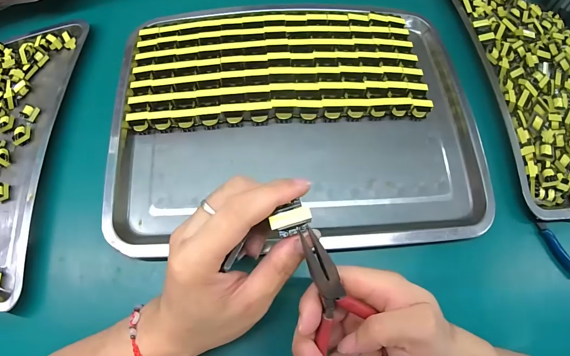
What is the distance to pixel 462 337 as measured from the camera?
8.04 inches

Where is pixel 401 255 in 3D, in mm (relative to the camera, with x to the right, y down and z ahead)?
(106, 67, 282)

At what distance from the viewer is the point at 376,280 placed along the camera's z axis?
202mm

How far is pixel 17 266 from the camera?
255 millimetres

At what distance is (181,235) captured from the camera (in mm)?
189

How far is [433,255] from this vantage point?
28.4 centimetres

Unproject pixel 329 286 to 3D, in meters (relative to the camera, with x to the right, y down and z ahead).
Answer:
(0.028, 0.064, 0.189)

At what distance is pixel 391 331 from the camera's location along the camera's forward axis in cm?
17.9

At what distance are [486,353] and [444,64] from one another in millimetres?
320

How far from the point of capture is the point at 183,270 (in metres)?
0.172

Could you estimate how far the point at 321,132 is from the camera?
13.24 inches

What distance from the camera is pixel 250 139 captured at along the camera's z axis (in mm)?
331

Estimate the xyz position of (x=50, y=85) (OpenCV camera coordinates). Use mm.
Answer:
(-313, -138, 360)
